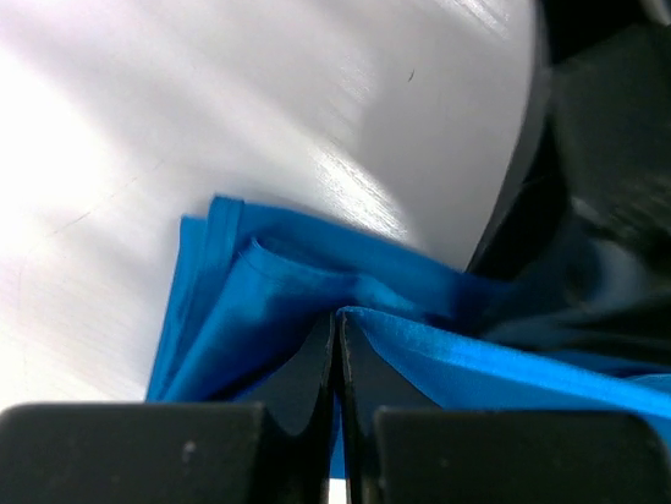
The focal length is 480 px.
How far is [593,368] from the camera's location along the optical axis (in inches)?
6.42

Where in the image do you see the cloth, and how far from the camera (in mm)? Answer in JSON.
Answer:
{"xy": [259, 301], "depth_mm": 151}

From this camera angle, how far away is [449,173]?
15.9cm

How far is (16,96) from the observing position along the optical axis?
144mm

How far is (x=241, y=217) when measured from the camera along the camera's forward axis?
154 millimetres

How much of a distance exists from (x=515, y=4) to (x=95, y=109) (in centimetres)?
13.2

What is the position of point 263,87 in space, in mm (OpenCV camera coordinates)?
(-22, -50, 149)

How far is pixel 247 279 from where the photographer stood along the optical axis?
151 mm

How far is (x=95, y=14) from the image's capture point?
0.141 meters

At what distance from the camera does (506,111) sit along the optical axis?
0.511ft

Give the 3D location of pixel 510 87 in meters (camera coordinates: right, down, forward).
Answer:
(0.056, -0.053, 0.154)

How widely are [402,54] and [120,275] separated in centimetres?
11.5

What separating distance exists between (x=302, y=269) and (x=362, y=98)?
0.057m

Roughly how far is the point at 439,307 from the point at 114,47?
128 millimetres

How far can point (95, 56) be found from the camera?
0.470 ft
